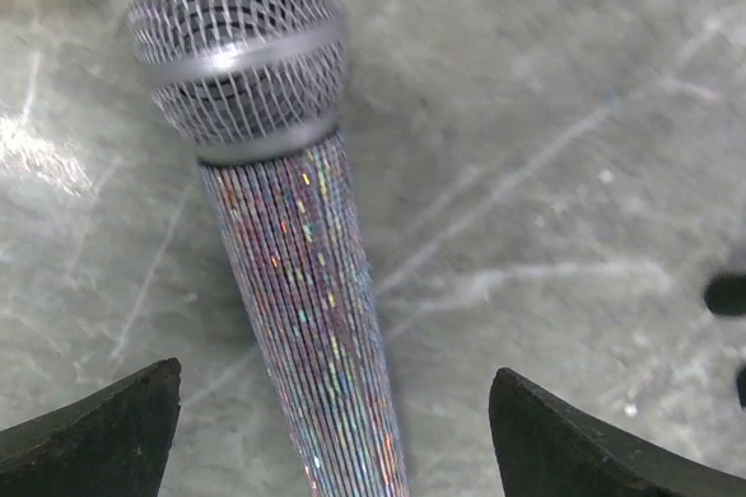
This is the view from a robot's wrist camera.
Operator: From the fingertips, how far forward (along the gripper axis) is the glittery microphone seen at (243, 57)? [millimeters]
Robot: Approximately 27 mm
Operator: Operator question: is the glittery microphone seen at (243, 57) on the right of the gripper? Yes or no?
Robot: No
